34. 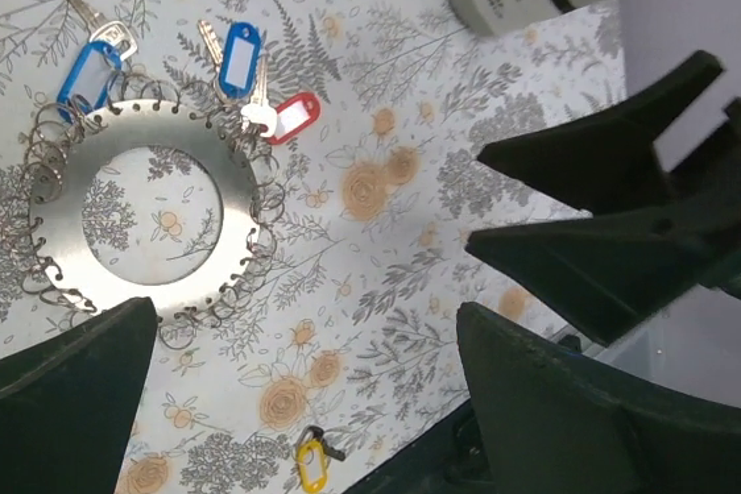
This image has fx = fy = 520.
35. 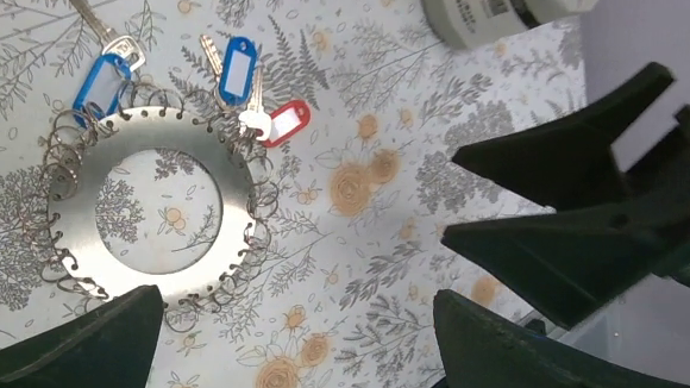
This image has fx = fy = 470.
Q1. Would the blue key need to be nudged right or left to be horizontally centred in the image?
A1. right

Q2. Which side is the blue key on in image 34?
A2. left

